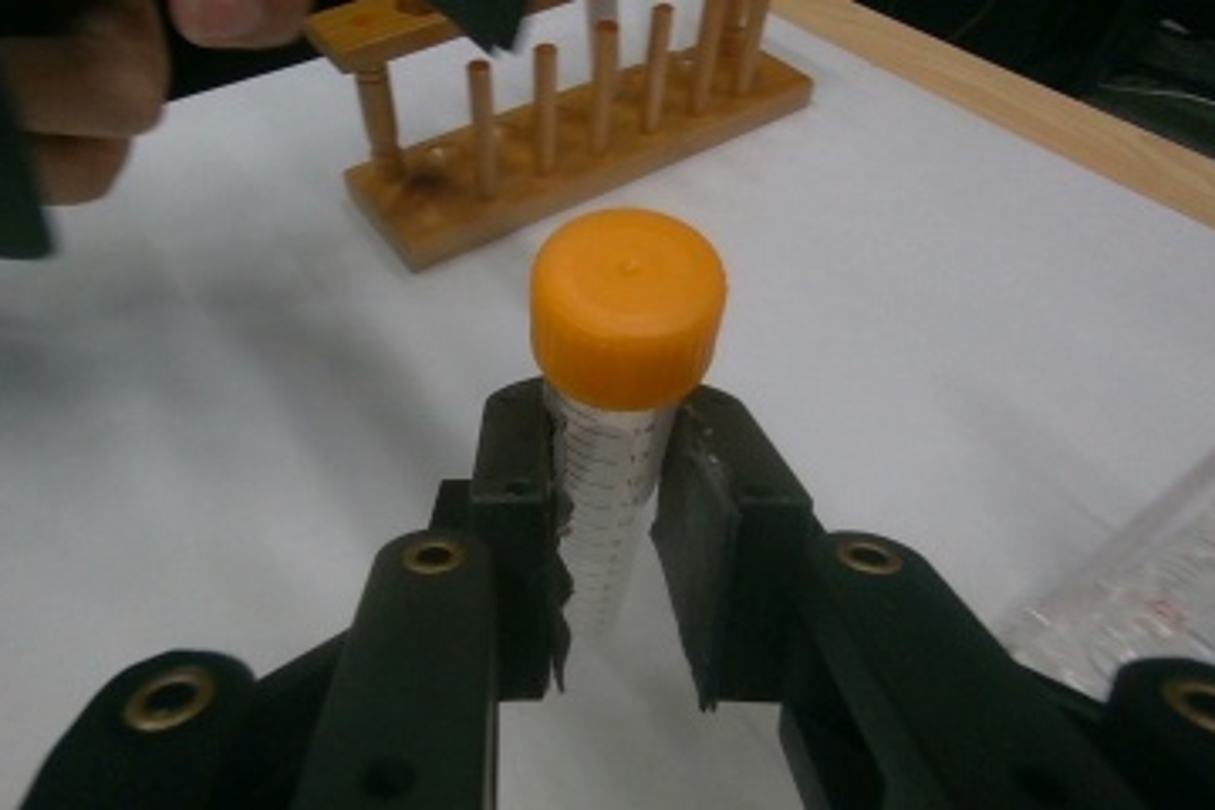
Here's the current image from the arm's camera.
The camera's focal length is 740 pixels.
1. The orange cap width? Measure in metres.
About 0.016 m across.
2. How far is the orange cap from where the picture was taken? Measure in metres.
Close to 0.063 m.
